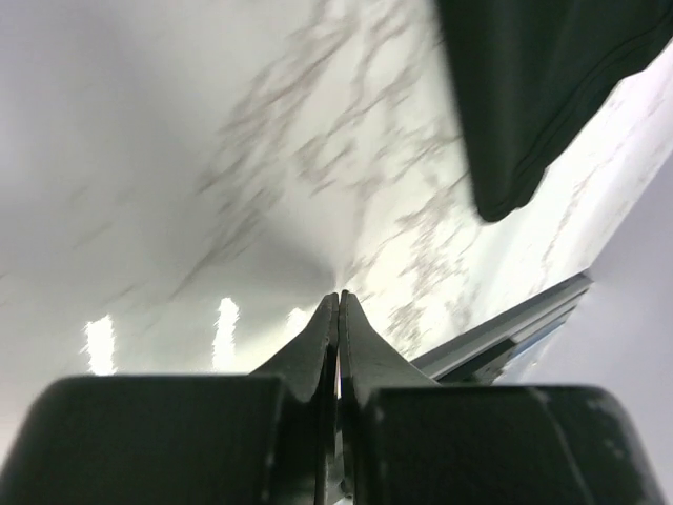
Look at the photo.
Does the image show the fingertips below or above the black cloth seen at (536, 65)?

Below

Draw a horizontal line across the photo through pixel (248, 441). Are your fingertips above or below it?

Above

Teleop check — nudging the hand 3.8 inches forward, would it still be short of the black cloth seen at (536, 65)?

No

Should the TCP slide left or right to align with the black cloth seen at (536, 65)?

right

